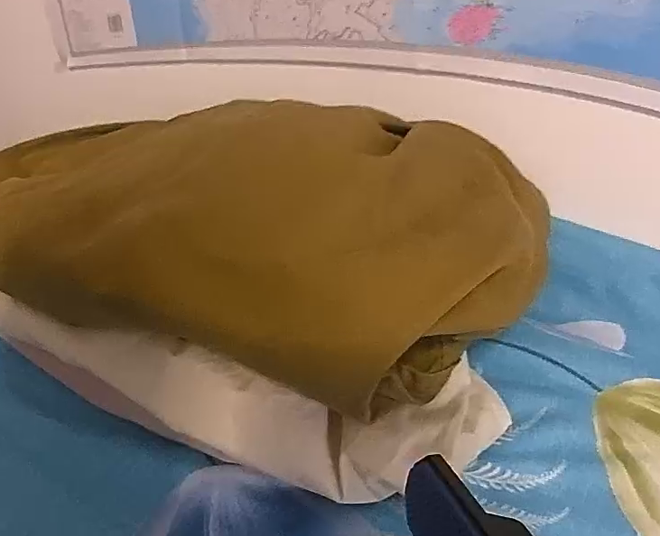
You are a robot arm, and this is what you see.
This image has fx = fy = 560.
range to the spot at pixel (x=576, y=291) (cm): 36.3
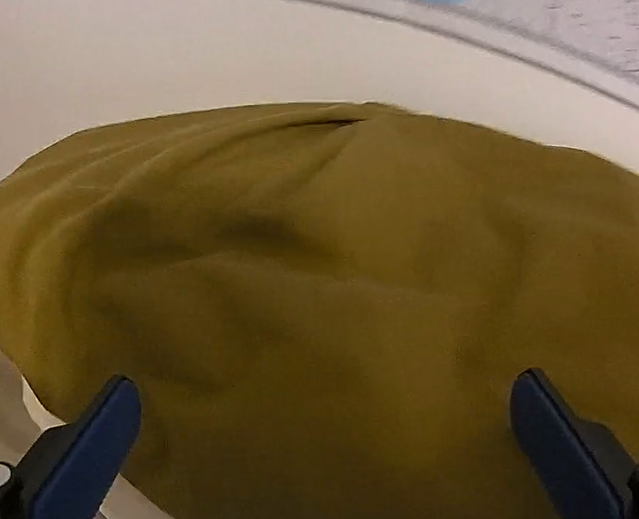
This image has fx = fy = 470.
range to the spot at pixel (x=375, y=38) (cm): 30.8
